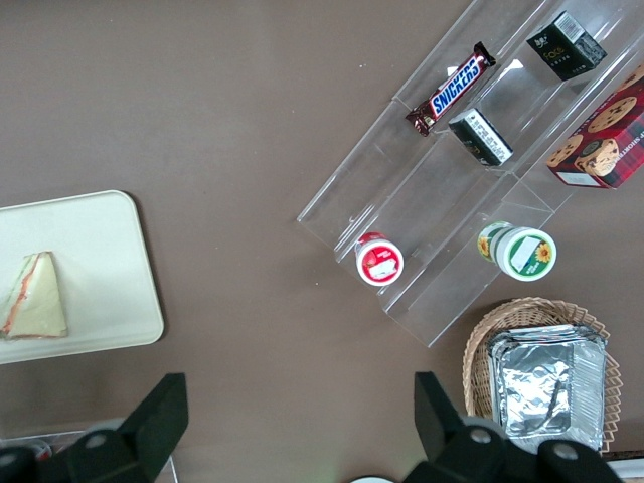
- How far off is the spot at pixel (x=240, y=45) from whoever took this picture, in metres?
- Roughly 0.558 metres
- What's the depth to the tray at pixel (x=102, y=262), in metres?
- Roughly 0.621 metres
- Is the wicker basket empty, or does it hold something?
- The wicker basket holds a foil-wrapped item.
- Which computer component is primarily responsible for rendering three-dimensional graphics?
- The graphics processing unit
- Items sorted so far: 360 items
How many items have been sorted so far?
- A total of 360 items have been sorted so far.
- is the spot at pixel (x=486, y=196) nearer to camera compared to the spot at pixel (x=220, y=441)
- Yes
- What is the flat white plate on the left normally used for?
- Serving food
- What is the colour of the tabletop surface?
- The tabletop surface is greyish brown.
